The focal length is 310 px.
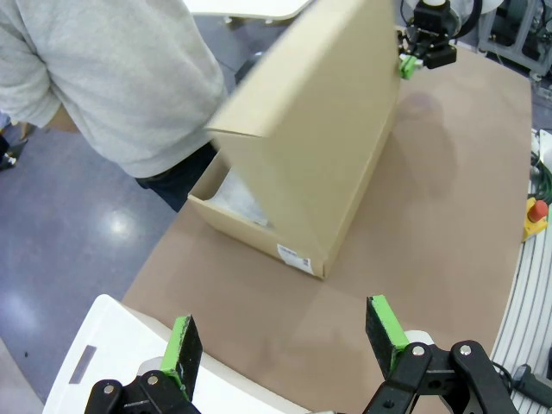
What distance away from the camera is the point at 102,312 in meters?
0.359

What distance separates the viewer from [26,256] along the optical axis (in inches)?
64.04

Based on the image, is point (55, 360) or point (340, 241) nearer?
point (340, 241)

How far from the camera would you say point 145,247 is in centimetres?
154.6

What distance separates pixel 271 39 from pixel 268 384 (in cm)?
232.9

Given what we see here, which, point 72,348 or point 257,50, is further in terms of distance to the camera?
point 257,50

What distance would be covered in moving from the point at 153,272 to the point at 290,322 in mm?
253

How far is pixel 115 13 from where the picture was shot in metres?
0.359

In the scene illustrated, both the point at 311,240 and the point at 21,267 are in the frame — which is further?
the point at 21,267

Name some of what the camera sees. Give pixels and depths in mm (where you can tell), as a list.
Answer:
- box (285,232): 355 mm
- small white label (295,254)

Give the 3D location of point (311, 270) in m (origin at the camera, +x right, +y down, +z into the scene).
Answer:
(0.043, 0.067, 0.443)

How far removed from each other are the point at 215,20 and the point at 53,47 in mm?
2532

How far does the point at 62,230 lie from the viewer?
166.0 centimetres

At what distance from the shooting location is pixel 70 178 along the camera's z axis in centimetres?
182.5

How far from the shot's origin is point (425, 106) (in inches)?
23.03

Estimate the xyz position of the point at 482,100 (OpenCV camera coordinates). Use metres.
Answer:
(0.462, -0.284, 0.577)

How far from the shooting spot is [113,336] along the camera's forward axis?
0.409 metres

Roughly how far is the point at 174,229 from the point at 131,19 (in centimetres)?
37.7
